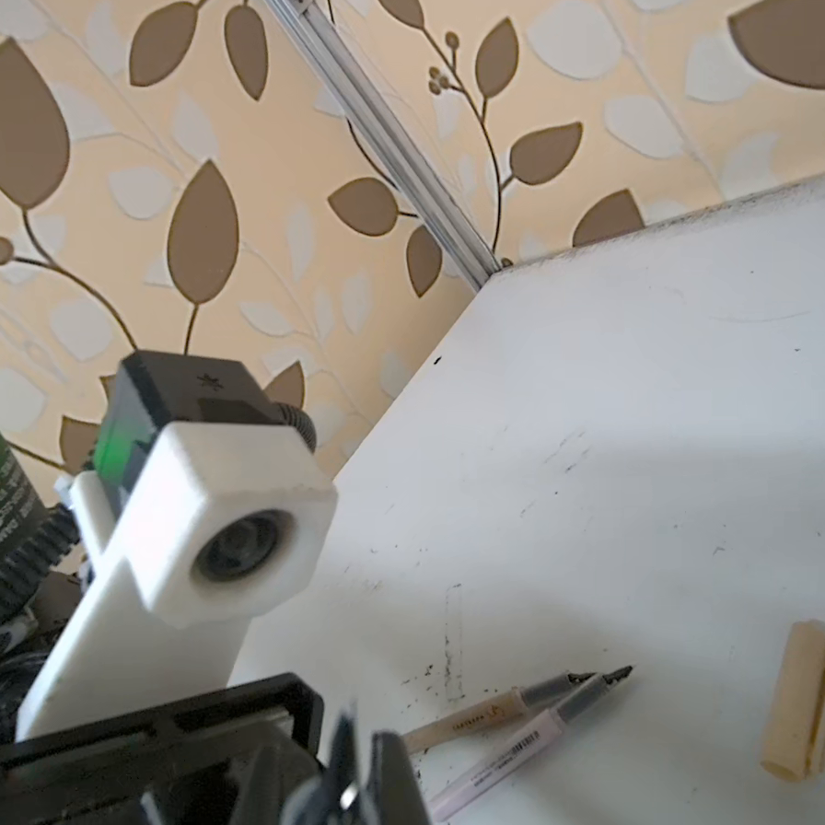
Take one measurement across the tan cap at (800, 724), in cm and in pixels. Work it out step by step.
True size: about 6.1 cm
Edges: (787, 781), (824, 623)
Size in the image = sqrt((824 - 787)^2 + (781 - 623)^2) = 162 px
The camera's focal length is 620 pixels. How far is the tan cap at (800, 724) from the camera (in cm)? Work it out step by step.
Distance from the camera = focal length * true size / size in the image = 620 * 6.1 / 162 = 23.3 cm
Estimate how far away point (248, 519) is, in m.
0.11
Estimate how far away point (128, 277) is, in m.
0.68
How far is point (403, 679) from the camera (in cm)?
40.5
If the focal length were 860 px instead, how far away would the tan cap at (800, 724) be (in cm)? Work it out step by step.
Distance from the camera = focal length * true size / size in the image = 860 * 6.1 / 162 = 32.4 cm
